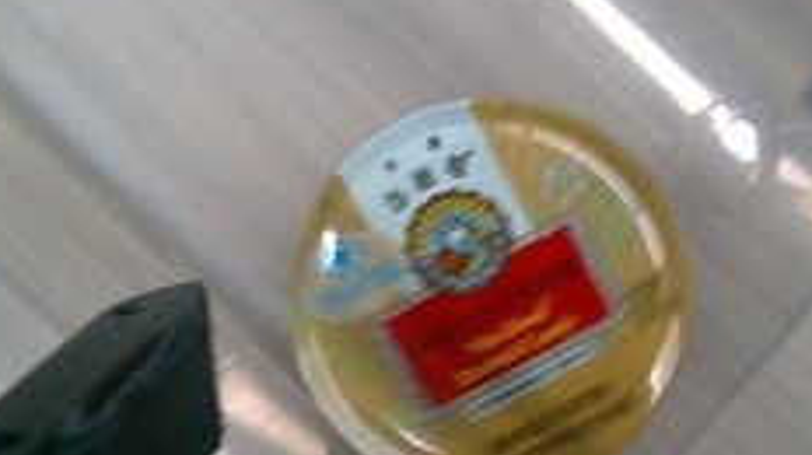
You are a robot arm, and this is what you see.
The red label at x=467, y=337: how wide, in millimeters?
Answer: 15
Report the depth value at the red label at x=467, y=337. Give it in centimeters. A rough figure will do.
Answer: 13
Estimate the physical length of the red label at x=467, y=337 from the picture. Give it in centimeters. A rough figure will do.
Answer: 4
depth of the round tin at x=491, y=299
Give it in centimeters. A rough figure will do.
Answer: 13
